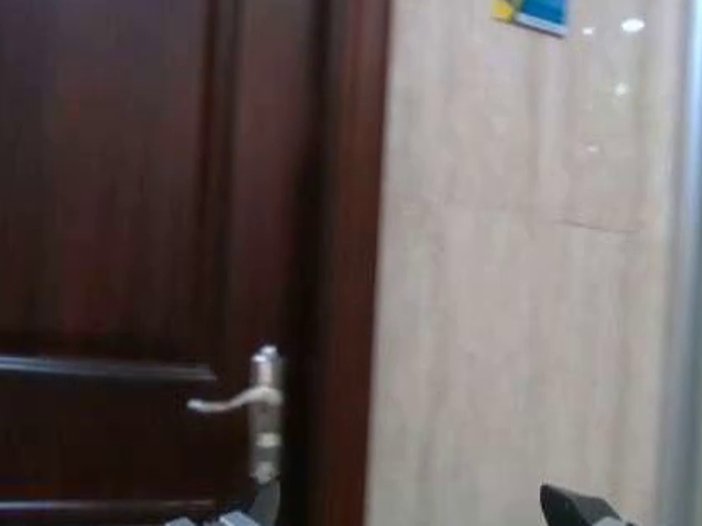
> Quick check: how far is the point at (481, 300) from the point at (270, 182)?
(A) 0.078 metres (B) 0.309 metres (C) 0.039 metres (D) 0.155 metres
B
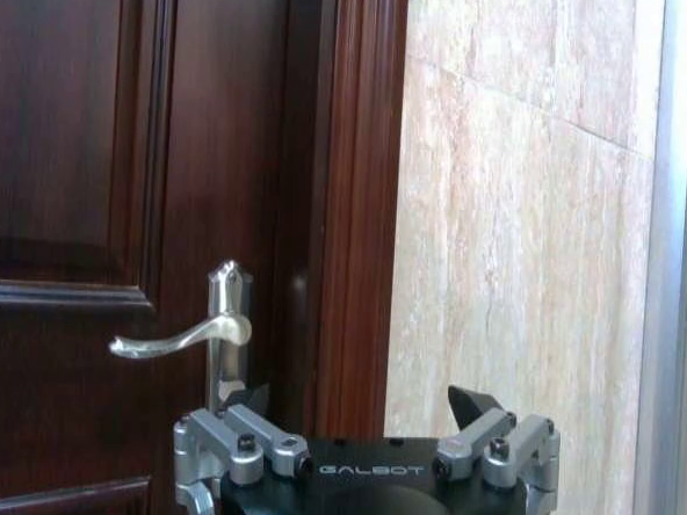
> Quick check: how far is the point at (570, 52) from the point at (144, 233)?
(A) 0.127 metres (B) 0.510 metres (C) 0.063 metres (D) 0.254 metres
B
